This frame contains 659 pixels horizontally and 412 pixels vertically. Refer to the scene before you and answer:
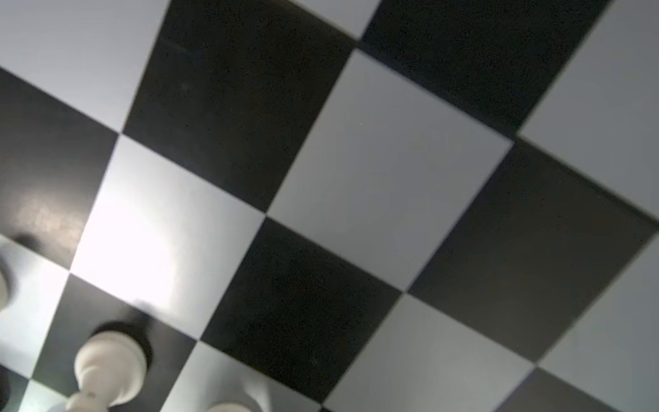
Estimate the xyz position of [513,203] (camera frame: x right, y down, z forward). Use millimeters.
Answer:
(32, 0, 88)

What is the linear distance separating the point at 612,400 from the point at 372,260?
5.8 cm

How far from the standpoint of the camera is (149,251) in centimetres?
8.3

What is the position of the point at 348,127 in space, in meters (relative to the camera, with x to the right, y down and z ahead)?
(0.002, -0.013, 0.080)

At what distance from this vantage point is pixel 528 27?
79mm

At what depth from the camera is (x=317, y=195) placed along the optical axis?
0.272 feet

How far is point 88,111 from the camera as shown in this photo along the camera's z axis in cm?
7.4

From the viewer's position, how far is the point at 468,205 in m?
0.09

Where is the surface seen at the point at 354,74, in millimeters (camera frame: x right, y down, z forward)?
(3, -21, 78)

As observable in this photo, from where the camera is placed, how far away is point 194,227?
0.270ft

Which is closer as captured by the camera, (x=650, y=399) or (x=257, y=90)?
(x=257, y=90)

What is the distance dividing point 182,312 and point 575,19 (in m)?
0.09

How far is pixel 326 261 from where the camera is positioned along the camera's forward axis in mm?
87

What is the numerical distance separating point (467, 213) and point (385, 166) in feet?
0.06

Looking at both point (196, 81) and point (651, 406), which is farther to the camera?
point (651, 406)

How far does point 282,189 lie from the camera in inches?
3.23

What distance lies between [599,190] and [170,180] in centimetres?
7.7

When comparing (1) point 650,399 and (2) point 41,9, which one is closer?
(2) point 41,9

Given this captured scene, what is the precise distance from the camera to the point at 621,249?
0.09 meters

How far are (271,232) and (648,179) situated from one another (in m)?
0.07
